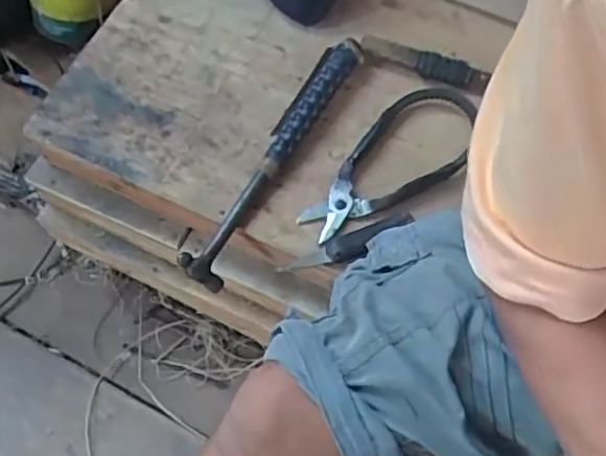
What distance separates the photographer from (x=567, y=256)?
12.25 inches

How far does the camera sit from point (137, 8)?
726mm

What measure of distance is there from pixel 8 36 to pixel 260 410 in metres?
0.928

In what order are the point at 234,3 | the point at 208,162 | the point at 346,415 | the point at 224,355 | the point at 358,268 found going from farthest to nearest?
1. the point at 224,355
2. the point at 234,3
3. the point at 208,162
4. the point at 358,268
5. the point at 346,415

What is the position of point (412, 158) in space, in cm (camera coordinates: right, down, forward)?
(11.6, -7.4, 66.0)

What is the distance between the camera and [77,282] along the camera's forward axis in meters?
0.932

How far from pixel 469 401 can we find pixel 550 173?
240 mm

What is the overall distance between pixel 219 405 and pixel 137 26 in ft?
1.661

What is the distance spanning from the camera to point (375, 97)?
682mm

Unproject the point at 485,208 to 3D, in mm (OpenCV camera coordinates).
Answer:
(100, -11, 340)

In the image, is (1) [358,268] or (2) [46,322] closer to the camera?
(1) [358,268]

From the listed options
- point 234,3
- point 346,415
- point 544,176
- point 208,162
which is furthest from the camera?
point 234,3

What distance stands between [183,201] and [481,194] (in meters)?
0.360

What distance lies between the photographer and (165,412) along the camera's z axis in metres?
0.840

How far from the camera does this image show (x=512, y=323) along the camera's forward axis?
342 mm

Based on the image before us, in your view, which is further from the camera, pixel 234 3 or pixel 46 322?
pixel 46 322

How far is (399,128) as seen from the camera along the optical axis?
0.657 metres

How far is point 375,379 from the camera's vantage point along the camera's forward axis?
0.461m

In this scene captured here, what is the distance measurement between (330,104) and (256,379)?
0.314 m

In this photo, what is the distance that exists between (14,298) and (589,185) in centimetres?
84.5

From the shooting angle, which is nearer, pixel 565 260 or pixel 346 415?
pixel 565 260

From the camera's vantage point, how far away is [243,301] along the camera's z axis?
71.1cm

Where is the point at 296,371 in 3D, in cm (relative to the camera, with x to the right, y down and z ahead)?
(-0.5, 10.8, 46.7)
